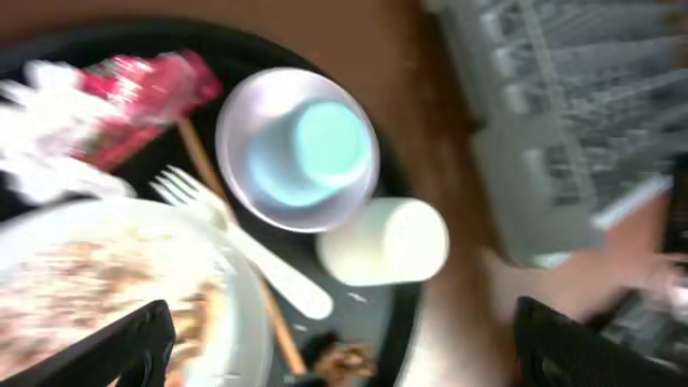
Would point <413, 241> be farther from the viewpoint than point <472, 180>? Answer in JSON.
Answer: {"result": false}
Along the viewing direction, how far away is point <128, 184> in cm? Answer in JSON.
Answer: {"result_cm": 24}
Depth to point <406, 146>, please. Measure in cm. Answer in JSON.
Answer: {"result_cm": 37}
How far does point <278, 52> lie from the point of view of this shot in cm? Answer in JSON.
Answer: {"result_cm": 30}
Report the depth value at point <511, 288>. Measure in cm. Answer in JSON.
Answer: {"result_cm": 41}
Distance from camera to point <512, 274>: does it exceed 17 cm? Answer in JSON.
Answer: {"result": true}
